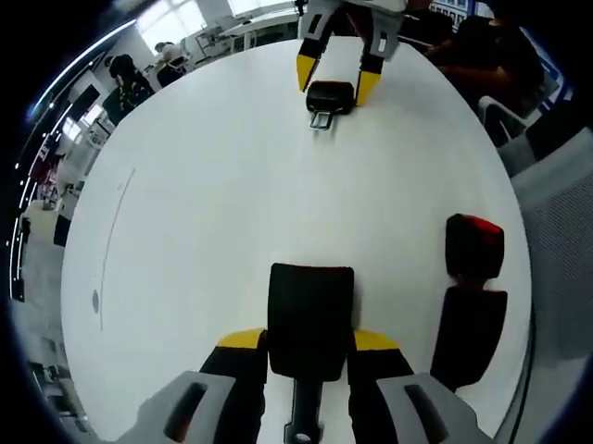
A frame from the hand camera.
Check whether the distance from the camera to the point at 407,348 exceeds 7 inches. No
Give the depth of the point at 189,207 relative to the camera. 7.0 inches
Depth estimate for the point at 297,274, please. 4.2 inches
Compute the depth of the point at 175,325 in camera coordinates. 5.6 inches
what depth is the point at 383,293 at 5.0 inches
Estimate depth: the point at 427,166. 5.9 inches
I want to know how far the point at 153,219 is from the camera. 7.3 inches
